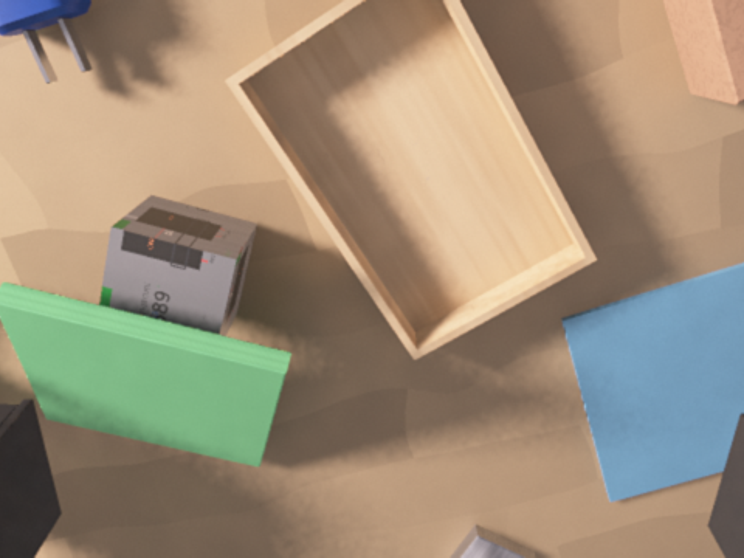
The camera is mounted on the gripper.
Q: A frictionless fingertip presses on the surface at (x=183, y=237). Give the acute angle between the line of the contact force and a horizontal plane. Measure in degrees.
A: 1°
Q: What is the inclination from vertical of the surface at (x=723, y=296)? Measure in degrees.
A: 90°
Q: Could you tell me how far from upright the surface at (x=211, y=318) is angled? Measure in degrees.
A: 90°
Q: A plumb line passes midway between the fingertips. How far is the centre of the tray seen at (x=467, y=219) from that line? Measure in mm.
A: 14 millimetres
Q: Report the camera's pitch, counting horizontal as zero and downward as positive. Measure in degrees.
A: 69°
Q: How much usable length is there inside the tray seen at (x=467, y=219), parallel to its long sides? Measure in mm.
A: 115 millimetres
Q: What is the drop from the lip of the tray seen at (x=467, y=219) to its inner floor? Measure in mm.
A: 16 millimetres
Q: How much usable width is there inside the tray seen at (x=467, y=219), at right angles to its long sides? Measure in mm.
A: 71 millimetres
